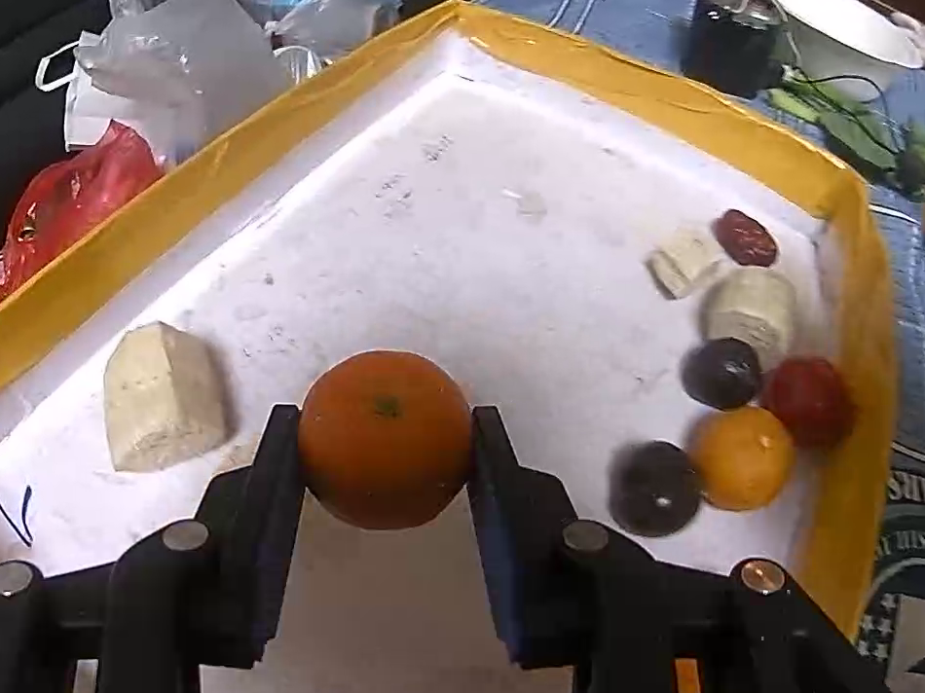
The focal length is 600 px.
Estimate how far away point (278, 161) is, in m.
0.221
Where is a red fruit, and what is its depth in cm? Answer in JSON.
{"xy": [805, 392], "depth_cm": 15.6}
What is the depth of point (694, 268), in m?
0.199
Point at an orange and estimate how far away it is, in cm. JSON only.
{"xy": [383, 423], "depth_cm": 10.3}
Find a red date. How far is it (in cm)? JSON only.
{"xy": [740, 235], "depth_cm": 21.7}
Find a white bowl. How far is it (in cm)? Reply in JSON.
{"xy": [848, 32], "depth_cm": 34.5}
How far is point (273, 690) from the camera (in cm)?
12.0
